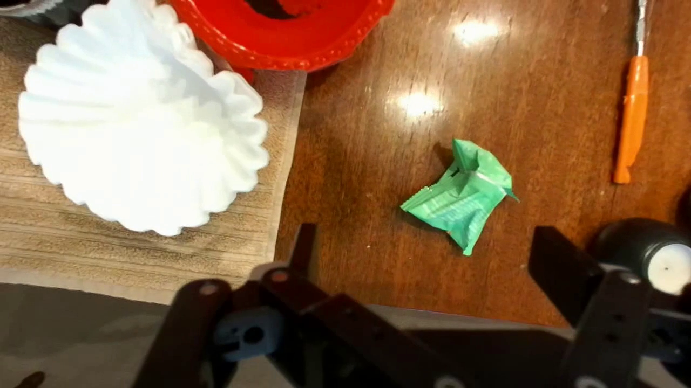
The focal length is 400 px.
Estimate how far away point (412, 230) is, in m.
0.333
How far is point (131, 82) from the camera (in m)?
0.295
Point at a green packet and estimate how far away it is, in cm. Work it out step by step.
Location: (454, 203)
Edge pixels: (438, 228), (495, 158)
Apparent span = √((495 − 438)² + (228 − 158)²) = 90 px
Physical span ≈ 6.7 cm
Distance from the camera = focal length × physical span ÷ apparent span = 400 × 6.7 ÷ 90 = 29.8 cm
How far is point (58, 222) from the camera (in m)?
0.309
